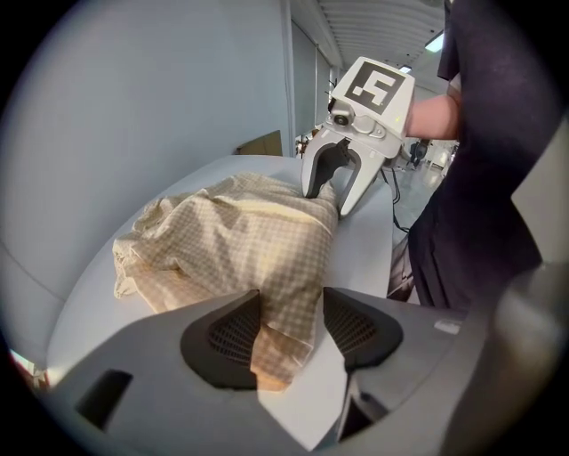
> Order the spot at pixel <386, 192> and the spot at pixel <376, 300> by distance to the camera: which is closest?
spot at pixel <376, 300>
> Does the spot at pixel <251, 144> sit beyond the 36 cm mark from the camera?
Yes.
> How far off is the spot at pixel <207, 150> from whoever took this picture in centimeters? Just the number.
57.6
> Which is further off, the spot at pixel <346, 135> or the spot at pixel <277, 170>?
spot at pixel <277, 170>
> depth from camera for the spot at pixel <410, 207>
[centimeters] Just the number.
178.2
